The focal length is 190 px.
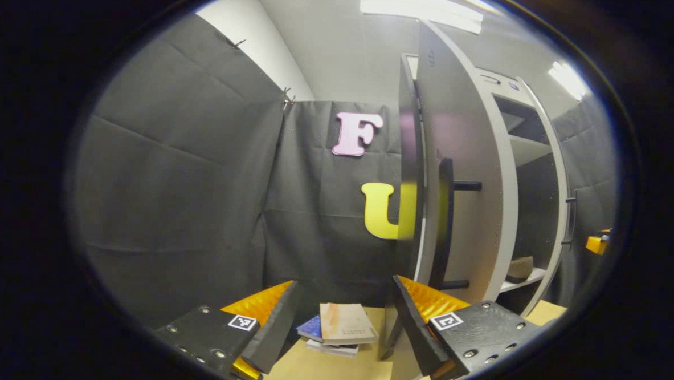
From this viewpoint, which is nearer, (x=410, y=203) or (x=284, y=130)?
(x=410, y=203)

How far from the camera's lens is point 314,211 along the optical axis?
37.67 inches

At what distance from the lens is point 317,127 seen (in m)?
1.08

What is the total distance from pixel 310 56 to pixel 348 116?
1.52 meters

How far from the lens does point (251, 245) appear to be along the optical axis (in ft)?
2.68

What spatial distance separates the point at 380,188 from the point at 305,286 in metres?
0.75

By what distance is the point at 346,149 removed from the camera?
1064mm

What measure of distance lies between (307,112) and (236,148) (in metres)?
0.59

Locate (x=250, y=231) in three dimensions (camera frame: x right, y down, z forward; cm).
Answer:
(-43.0, 23.3, 81.7)

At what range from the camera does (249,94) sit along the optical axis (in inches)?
30.39

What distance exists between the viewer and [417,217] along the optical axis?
0.36 m

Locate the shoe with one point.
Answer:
[521, 267]

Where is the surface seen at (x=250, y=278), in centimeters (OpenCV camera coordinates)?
(-44.6, 51.8, 76.2)

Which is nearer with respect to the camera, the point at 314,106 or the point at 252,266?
the point at 252,266

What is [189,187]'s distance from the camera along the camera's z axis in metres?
0.52

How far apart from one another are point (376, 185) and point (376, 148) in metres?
0.27

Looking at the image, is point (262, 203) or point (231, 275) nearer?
point (231, 275)

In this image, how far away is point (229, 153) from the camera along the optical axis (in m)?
0.70
